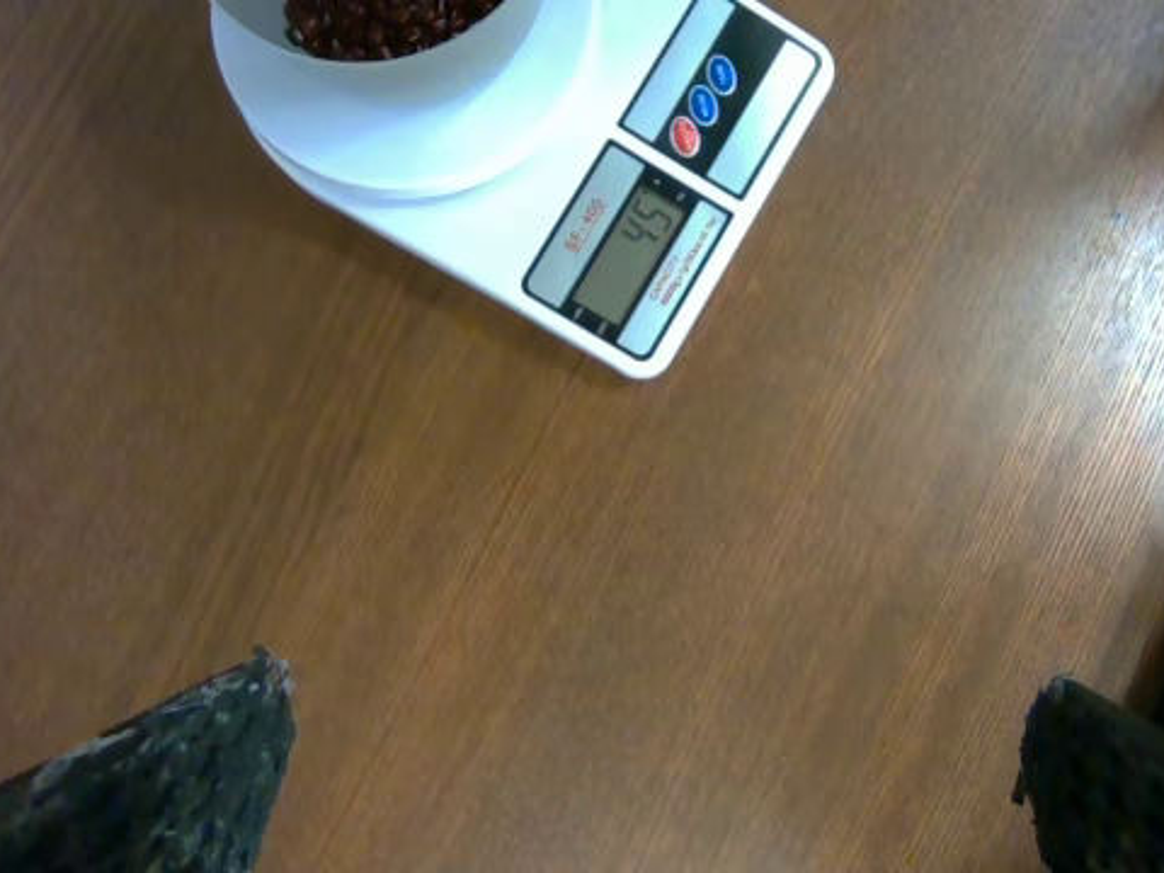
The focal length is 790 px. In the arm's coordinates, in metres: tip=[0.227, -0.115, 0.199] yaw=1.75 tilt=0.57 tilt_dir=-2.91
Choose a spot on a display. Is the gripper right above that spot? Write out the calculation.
Display: at (651, 221)
Where the gripper would land: (685, 587)
Error right in the picture: about -0.014 m
Error up in the picture: about 0.139 m
Picture right, in the arm's axes = (cos(yaw), sin(yaw)) = (cos(1.75), sin(1.75)) = (-0.178, 0.984)
Picture up, in the arm's axes = (-sin(yaw), cos(yaw)) = (-0.984, -0.178)
Move = error right * picture right + error up * picture up = -0.014 * (-0.178, 0.984) + 0.139 * (-0.984, -0.178) = (-0.134, -0.039) m
Target = tip + move = (0.227, -0.115) + (-0.134, -0.039) = (0.093, -0.154) m
Length of the move = sqrt((-0.134)^2 + (-0.039)^2) = 0.140 m
Lined up (within 0.02 m)? 0.140 >= 0.02, so no
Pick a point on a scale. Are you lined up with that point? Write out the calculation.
Scale: at (558, 153)
Where the gripper would land: (685, 587)
Error right in the picture: about -0.049 m
Error up in the picture: about 0.163 m
Picture right, in the arm's axes = (cos(yaw), sin(yaw)) = (cos(1.75), sin(1.75)) = (-0.178, 0.984)
Picture up, in the arm's axes = (-sin(yaw), cos(yaw)) = (-0.984, -0.178)
Move = error right * picture right + error up * picture up = -0.049 * (-0.178, 0.984) + 0.163 * (-0.984, -0.178) = (-0.152, -0.077) m
Target = tip + move = (0.227, -0.115) + (-0.152, -0.077) = (0.075, -0.192) m
Length of the move = sqrt((-0.152)^2 + (-0.077)^2) = 0.170 m
Lined up (within 0.02 m)? 0.170 >= 0.02, so no
